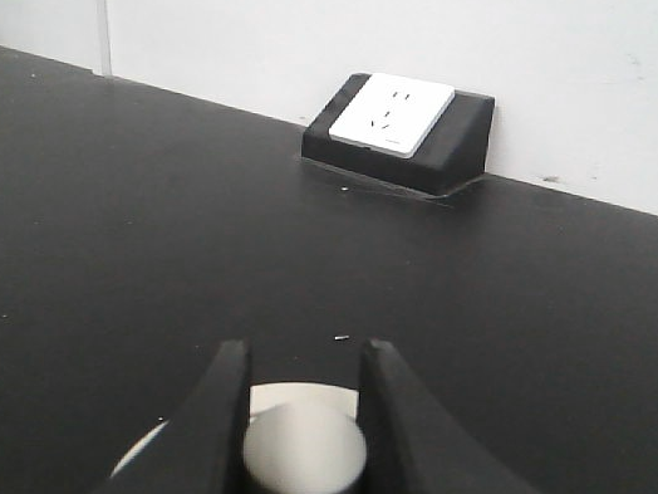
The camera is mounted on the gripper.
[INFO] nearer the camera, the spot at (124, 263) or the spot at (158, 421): spot at (158, 421)
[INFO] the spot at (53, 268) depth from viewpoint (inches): 14.6
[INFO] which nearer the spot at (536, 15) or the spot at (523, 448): spot at (523, 448)
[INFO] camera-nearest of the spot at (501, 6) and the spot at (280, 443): spot at (280, 443)
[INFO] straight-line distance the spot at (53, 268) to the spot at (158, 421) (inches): 6.2
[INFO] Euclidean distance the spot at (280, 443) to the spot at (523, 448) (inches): 7.5
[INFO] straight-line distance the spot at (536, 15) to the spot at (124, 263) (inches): 14.8
